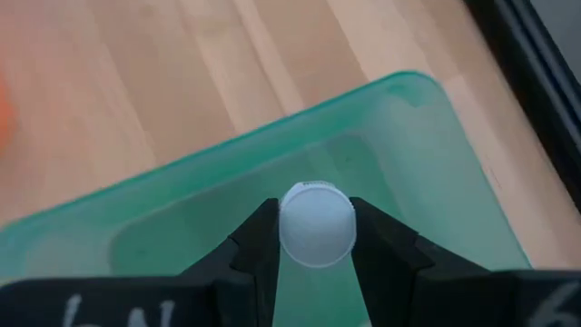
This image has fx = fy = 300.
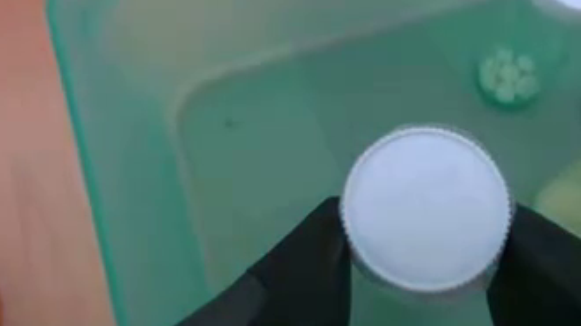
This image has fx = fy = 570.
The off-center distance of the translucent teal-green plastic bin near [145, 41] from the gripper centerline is 87mm to the left.
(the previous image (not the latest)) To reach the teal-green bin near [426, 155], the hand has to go right.
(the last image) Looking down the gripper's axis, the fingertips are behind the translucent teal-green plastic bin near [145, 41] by 93mm.
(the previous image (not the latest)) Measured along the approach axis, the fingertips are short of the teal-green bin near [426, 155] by 89mm.
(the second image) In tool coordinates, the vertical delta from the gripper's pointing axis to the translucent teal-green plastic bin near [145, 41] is 16mm up.
